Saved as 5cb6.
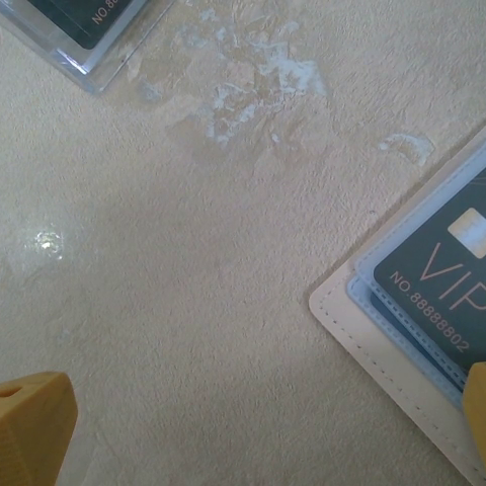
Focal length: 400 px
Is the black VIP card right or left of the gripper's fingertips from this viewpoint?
left

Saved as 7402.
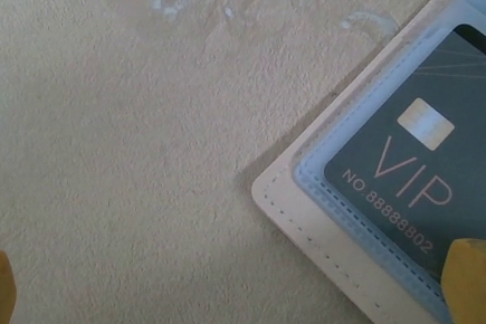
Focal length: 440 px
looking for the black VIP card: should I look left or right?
right

